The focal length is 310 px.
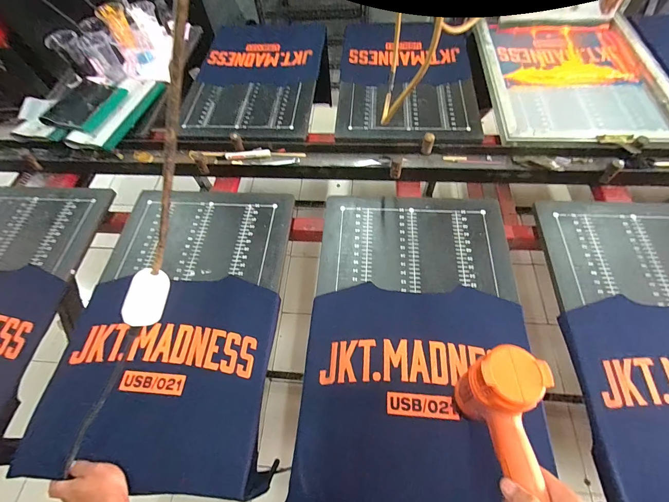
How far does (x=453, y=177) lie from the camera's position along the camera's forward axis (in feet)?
2.543

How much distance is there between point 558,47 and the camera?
104.8cm

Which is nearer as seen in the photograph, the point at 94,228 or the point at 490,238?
the point at 490,238

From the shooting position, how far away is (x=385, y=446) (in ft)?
1.671

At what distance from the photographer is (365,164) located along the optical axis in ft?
2.637

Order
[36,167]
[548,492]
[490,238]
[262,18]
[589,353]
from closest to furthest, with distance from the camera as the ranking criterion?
[548,492] < [589,353] < [490,238] < [36,167] < [262,18]

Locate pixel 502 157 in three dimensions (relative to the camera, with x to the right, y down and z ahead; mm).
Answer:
(431, -239, 795)

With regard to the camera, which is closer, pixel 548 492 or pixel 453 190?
pixel 548 492

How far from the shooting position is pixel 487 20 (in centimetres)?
108.2

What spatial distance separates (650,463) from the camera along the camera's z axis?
477 mm

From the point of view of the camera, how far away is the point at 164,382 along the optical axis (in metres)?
0.577

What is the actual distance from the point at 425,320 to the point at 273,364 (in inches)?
41.83

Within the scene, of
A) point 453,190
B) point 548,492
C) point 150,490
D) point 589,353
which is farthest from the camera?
point 453,190

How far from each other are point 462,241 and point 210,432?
61.0cm

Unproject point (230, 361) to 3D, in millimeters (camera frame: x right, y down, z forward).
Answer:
(-195, 207, 584)

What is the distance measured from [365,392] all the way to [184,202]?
0.605 meters

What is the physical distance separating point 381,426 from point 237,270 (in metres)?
0.415

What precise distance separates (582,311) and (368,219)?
0.458 metres

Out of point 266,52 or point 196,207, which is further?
point 266,52

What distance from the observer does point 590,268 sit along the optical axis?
2.092ft

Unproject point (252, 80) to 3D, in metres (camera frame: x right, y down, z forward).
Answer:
(-0.269, -0.558, 1.019)

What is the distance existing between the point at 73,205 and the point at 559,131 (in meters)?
1.293

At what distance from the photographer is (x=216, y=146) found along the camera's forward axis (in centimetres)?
90.1
